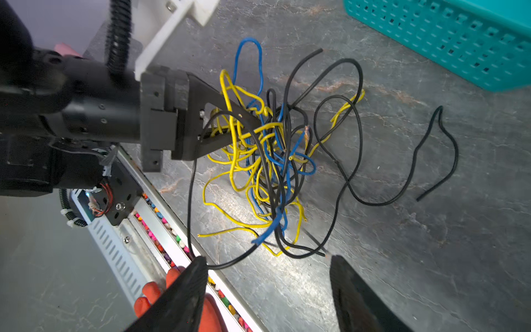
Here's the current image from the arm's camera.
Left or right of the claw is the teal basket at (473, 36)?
Hmm, right.

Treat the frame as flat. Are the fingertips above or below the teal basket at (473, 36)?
In the frame, the fingertips are below the teal basket at (473, 36).

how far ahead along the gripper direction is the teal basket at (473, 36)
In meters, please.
That'd be 0.108 m.

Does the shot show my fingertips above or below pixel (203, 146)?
In the shot, the fingertips are below pixel (203, 146).

